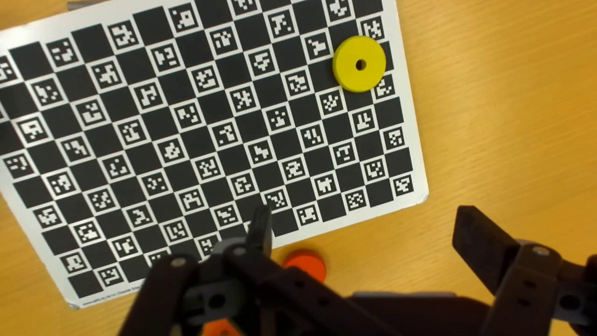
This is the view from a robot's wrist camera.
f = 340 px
**Question:** In the real world, how wide is the round yellow block at (359,56) in m?
**Answer:** 0.037

**Question:** What distance is the round yellow block at (359,56) from the camera at in m?
**Answer:** 0.231

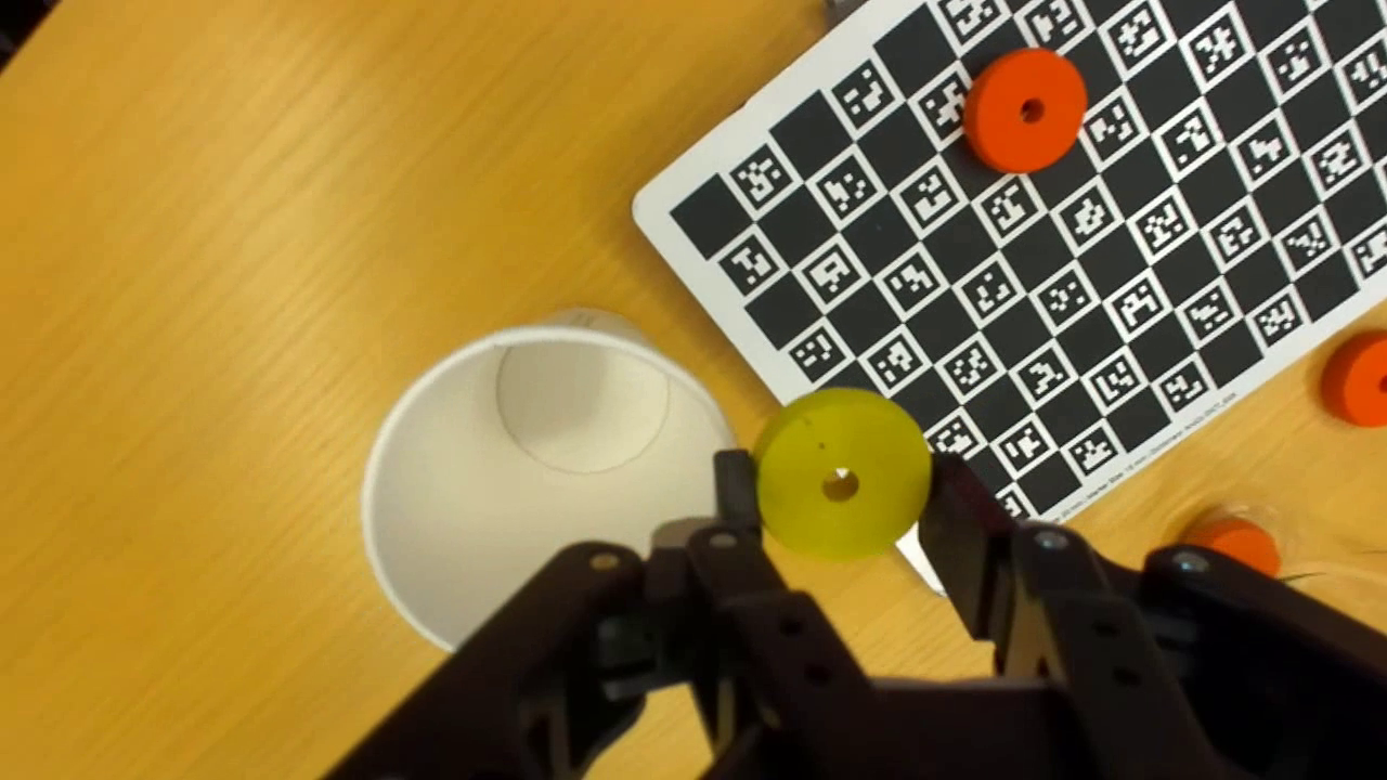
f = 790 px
**Question:** In the real world, how wide is the round orange block at (1027,99) in m?
**Answer:** 0.038

**Question:** What distance is the round orange block at (1027,99) from the camera at in m?
**Answer:** 0.246

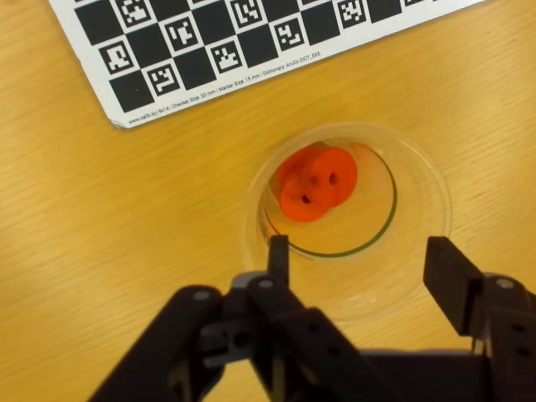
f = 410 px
**Question:** What distance is the checkered board at (170,53) from the camera at in m?
**Answer:** 0.240

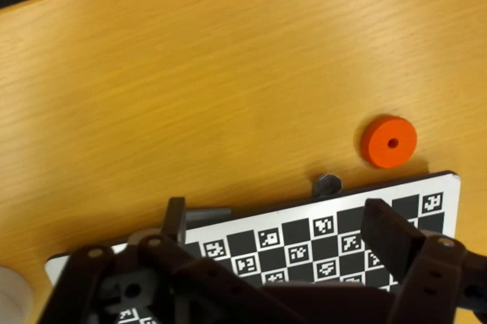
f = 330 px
**Question:** What distance is the round orange block at (388,142) from the camera at in m?
**Answer:** 0.238

